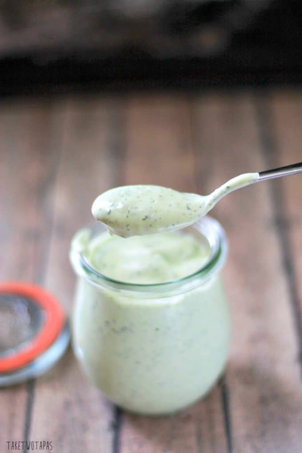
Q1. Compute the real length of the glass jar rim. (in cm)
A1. Approximately 6.7 centimeters.

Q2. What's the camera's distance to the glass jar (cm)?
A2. Approximately 42.4 centimeters.

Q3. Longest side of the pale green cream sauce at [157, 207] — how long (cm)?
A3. Approximately 7.0 centimeters.

